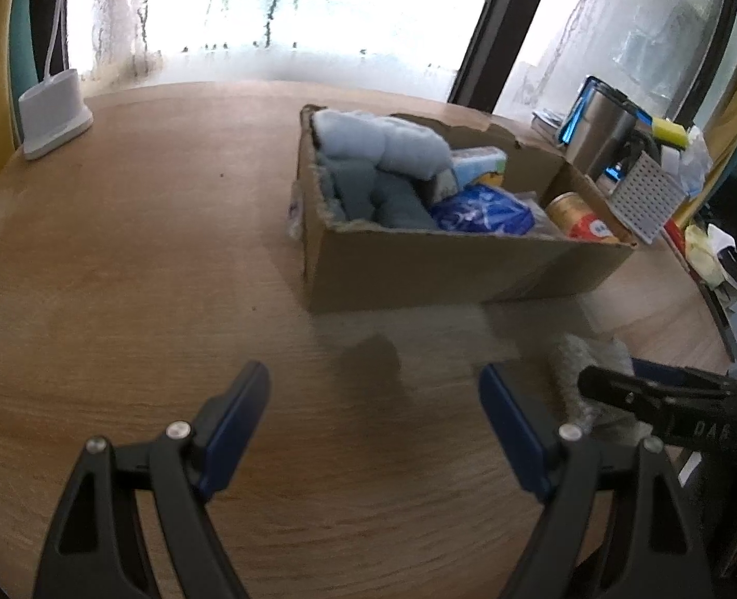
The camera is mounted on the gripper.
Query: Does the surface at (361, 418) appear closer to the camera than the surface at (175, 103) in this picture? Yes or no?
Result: Yes.
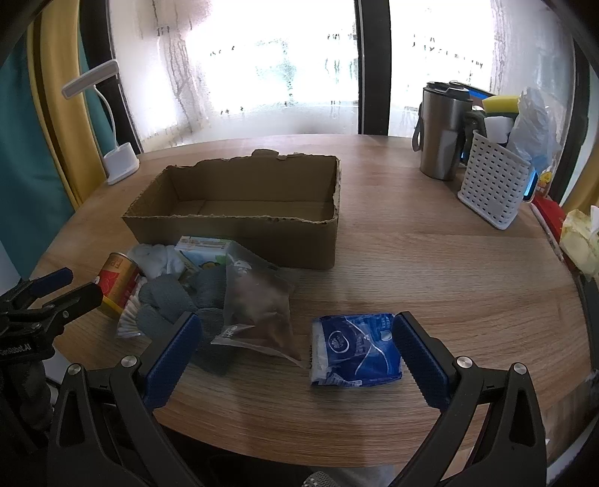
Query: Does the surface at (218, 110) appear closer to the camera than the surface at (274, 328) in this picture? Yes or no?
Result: No.
